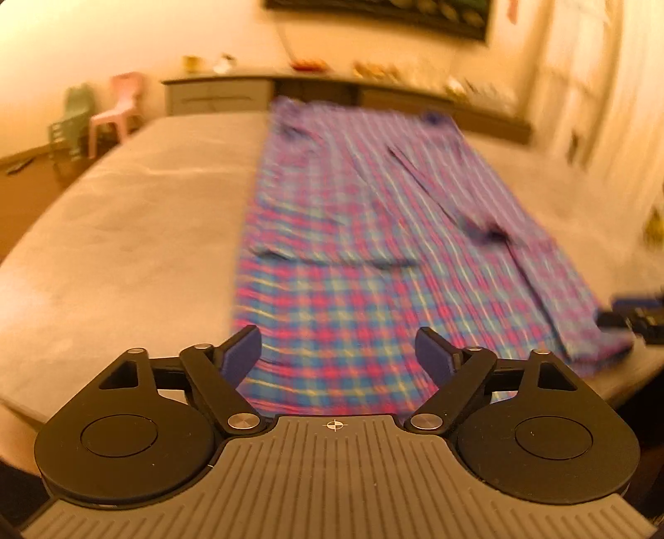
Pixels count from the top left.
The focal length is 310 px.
1. Depth of the plaid shirt at (x=357, y=249) from the viewer? Report lengths in meters.
0.271
2. I'd like to know which is nearer the camera: the surface at (x=211, y=43) or the grey desk at (x=125, y=232).
grey desk at (x=125, y=232)
3. The surface at (x=558, y=248) or the surface at (x=152, y=103), farther from camera?
surface at (x=152, y=103)
4. What distance separates the surface at (x=505, y=255) from the camera? Report lengths in meters.
0.295
5. How far away does the surface at (x=310, y=44) sit from the point where this was shot? Report lengths in meters.
1.630
6. Has the surface at (x=447, y=23) got more than 3m of space between it and the camera?
no
